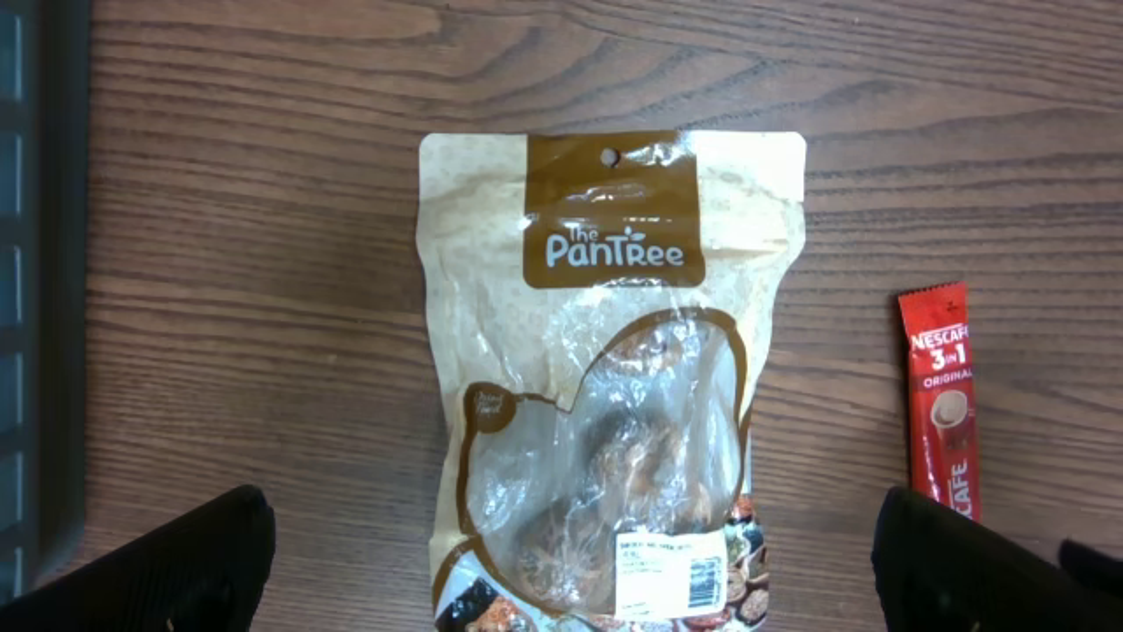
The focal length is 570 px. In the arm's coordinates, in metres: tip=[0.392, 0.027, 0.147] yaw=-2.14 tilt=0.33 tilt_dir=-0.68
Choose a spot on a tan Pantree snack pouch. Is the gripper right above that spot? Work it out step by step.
Tan Pantree snack pouch: at (604, 387)
Where the gripper would land: (548, 360)
Gap right in the picture ≈ 0.021 m
Gap up in the picture ≈ -0.011 m
Picture right, in the arm's axes = (cos(yaw), sin(yaw)) = (cos(-2.14), sin(-2.14)) = (-0.539, -0.842)
Picture up, in the arm's axes = (-sin(yaw), cos(yaw)) = (0.842, -0.539)
Move = gap right * picture right + gap up * picture up = 0.021 * (-0.539, -0.842) + (-0.011) * (0.842, -0.539) = (-0.021, -0.012) m
New position = tip + move = (0.392, 0.027) + (-0.021, -0.012) = (0.371, 0.015) m
Distance to move = sqrt((-0.021)^2 + (-0.012)^2) = 0.024 m
Lined up (within 0.02 m)? 0.024 >= 0.02, so no
